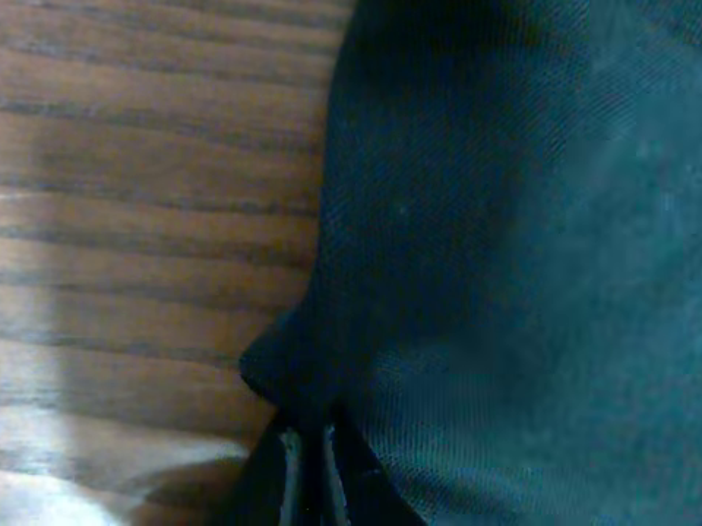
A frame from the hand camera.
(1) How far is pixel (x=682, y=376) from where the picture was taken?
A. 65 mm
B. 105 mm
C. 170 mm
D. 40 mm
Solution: B. 105 mm
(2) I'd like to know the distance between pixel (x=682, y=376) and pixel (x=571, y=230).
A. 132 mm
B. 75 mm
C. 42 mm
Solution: C. 42 mm
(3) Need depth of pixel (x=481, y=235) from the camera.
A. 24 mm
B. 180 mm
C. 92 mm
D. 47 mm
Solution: C. 92 mm
